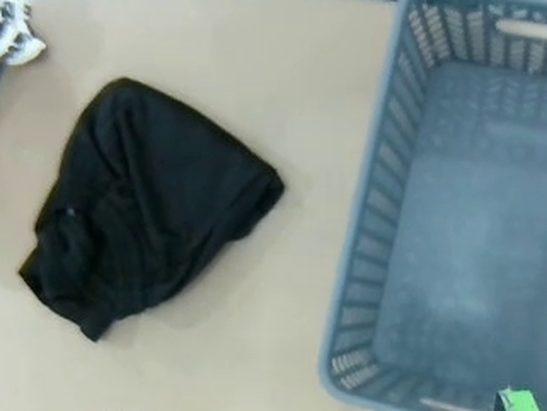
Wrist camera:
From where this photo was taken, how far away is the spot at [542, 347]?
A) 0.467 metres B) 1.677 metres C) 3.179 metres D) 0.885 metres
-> A)
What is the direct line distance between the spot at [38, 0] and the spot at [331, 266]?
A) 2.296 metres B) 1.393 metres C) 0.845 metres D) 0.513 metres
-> D)
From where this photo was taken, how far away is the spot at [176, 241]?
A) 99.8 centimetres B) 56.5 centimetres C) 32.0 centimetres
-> B)
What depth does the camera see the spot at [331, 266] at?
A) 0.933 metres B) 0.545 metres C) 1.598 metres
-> B)
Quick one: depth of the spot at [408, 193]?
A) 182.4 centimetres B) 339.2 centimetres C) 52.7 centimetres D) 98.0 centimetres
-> C)
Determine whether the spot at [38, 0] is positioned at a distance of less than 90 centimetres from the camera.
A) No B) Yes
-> B)
